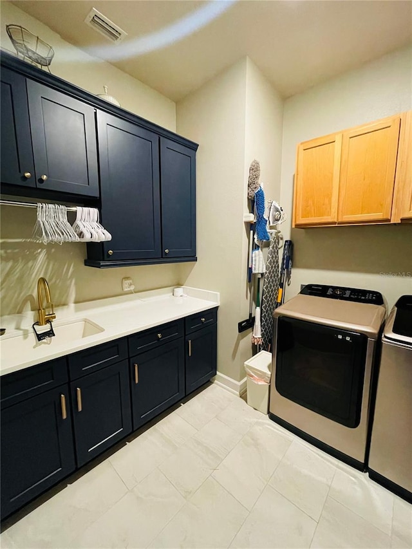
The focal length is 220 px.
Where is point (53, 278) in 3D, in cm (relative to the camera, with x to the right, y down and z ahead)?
(-112, 3, 164)

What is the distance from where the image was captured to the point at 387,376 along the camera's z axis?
125cm

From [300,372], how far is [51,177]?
2064 mm

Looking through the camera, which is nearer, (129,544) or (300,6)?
(129,544)

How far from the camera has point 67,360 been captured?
124cm

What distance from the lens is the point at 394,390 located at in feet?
4.05

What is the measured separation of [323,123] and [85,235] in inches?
91.0

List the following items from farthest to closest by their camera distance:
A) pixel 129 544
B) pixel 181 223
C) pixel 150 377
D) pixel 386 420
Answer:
pixel 181 223 > pixel 150 377 > pixel 386 420 > pixel 129 544

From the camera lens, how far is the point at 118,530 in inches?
44.1

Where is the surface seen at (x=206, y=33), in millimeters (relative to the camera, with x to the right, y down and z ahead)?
(2, -1725, 1598)

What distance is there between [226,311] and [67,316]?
1332 millimetres

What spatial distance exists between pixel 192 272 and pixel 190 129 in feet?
4.79

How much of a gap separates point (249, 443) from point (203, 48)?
9.79 feet

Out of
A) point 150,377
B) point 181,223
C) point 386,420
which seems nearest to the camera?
point 386,420

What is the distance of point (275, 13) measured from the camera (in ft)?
4.79

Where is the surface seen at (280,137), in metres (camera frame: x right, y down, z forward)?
(0.79, -1.44, 2.34)

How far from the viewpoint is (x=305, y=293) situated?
2062mm

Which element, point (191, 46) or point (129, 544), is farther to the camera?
point (191, 46)

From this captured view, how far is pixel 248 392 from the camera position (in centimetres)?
196

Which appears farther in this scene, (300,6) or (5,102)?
(300,6)

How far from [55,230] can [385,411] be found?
2.20 m

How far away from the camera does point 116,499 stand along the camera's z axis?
125cm

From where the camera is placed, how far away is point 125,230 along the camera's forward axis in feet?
5.63
